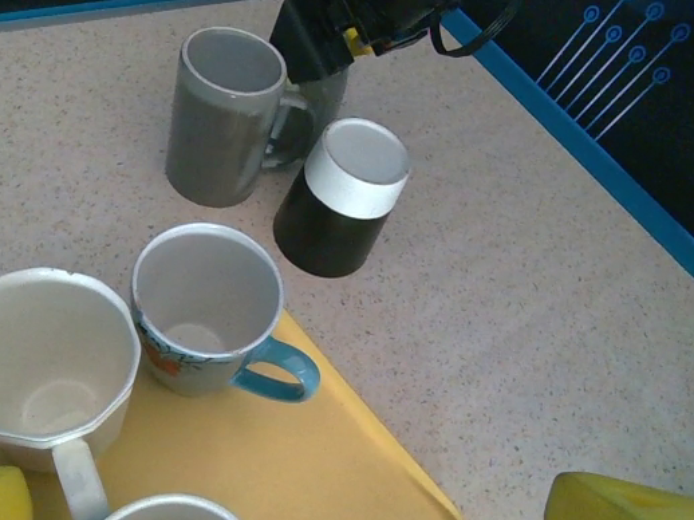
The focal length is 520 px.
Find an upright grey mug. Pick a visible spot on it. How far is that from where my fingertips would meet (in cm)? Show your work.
Where the fingertips would meet: at (285, 499), depth ≈ 9.3 cm
Upright grey mug: at (224, 114), depth ≈ 36.3 cm
Forward = object depth - fingertip depth = 36.3 - 9.3 = 27.0 cm
Right of the fingertips ≈ -3.9 cm
Down from the fingertips ≈ -16.9 cm
Straight-line distance = √(forward² + right² + down²) = √(27.0² + (-3.9)² + (-16.9)²) = 32.1 cm
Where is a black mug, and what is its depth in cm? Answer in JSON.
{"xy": [339, 201], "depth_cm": 36.9}
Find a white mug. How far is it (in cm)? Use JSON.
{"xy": [38, 362], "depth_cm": 28.9}
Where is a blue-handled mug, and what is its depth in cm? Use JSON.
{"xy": [209, 310], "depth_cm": 34.8}
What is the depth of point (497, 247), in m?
0.505
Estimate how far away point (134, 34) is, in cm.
52.6
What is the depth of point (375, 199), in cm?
36.5
